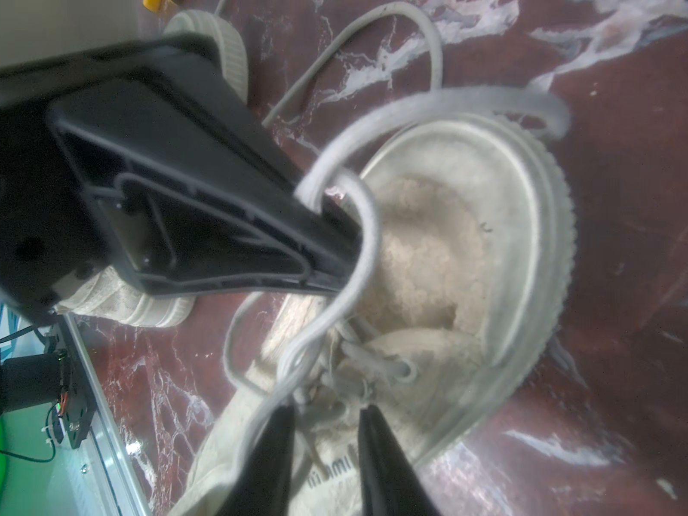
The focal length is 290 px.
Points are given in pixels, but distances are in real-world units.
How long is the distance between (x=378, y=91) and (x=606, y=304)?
5.78 inches

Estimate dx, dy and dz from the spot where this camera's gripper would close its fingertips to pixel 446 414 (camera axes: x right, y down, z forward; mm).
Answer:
(42, 2, 9)

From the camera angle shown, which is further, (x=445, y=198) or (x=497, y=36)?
(x=497, y=36)

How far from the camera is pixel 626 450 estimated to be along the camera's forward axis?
11.3 centimetres

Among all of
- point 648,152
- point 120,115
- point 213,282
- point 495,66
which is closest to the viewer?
point 120,115

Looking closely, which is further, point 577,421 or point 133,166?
point 577,421

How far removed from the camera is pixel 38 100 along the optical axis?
59 mm

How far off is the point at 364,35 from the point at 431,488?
0.240 metres

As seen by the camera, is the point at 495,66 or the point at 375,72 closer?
the point at 495,66

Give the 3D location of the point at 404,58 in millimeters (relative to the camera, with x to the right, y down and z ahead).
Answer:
(34, -106, 167)

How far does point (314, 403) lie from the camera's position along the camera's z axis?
11.1 centimetres

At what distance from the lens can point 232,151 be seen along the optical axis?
0.079 metres

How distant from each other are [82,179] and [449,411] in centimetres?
12.9

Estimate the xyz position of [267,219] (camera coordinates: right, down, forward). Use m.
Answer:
(-0.020, -0.009, 0.073)

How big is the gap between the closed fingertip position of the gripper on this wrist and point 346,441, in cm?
2.9

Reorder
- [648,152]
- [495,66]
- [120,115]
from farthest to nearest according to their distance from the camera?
[495,66] > [648,152] > [120,115]

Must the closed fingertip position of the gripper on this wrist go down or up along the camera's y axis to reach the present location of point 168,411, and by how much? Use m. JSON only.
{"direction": "down", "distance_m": 0.088}

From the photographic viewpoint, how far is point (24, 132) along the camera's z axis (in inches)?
2.31

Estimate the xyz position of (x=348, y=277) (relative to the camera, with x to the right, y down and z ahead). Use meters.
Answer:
(0.001, 0.005, 0.081)

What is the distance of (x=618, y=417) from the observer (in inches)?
4.52

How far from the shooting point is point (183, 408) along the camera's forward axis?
25.5 cm

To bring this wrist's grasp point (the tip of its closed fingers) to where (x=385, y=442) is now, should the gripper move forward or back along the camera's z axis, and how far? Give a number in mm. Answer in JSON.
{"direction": "back", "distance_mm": 18}

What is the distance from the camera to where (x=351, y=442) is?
11.6cm

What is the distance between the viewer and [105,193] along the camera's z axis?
0.237 ft

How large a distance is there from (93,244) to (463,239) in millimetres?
122

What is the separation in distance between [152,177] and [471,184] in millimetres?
92

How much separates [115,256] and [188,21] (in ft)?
0.660
